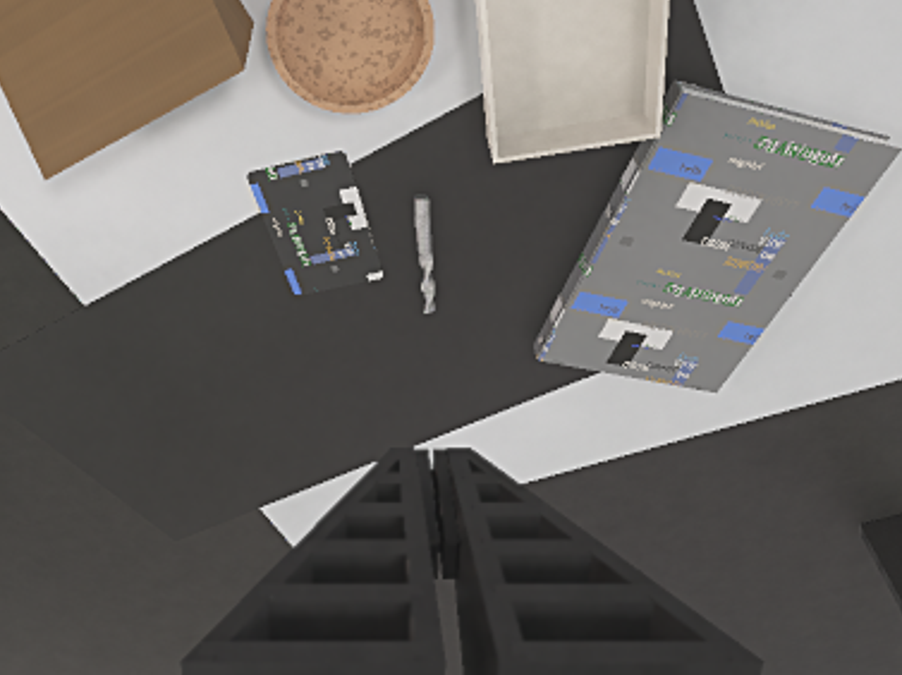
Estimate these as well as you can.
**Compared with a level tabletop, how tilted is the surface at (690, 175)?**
0°

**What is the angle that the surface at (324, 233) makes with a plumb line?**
90°

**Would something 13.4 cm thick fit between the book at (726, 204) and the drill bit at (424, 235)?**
no

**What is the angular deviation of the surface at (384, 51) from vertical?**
90°

